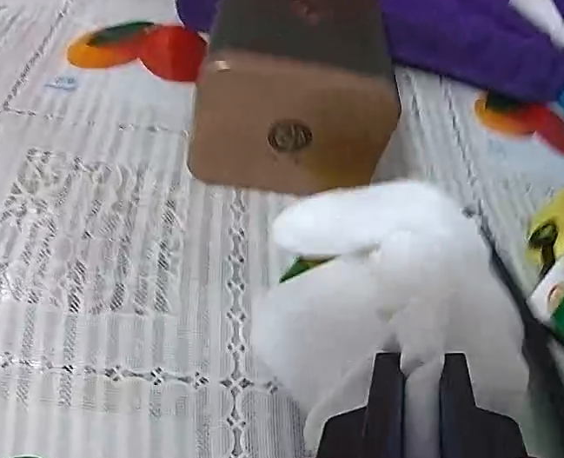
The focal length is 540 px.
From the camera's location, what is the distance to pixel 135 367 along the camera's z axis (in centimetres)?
17.5

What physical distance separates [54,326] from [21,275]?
0.025 metres

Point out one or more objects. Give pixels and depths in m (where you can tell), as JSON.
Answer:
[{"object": "white soft cloth", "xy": [374, 274]}, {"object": "brown box", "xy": [295, 82], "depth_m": 0.194}]

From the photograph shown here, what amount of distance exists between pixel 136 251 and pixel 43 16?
0.183m

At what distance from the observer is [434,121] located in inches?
11.66

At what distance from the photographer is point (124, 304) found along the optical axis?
0.188 metres

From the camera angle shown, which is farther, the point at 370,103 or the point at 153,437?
the point at 370,103

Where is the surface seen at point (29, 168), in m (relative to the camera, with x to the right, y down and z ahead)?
(-0.113, -0.026, 0.217)

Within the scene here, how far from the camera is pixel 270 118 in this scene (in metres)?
0.206

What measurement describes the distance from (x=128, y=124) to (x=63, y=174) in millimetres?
42

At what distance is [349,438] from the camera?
0.088 m

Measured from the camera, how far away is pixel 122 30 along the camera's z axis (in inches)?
11.36

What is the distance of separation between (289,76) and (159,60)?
0.379 ft

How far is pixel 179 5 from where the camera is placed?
0.289 m

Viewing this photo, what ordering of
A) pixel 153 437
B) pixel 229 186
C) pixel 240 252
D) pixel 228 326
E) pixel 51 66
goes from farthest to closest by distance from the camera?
pixel 51 66, pixel 229 186, pixel 240 252, pixel 228 326, pixel 153 437

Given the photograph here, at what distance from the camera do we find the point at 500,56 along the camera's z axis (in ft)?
1.008

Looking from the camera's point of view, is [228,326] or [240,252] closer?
[228,326]

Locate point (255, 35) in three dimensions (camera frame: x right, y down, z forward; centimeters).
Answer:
(-1.3, -7.5, 20.2)
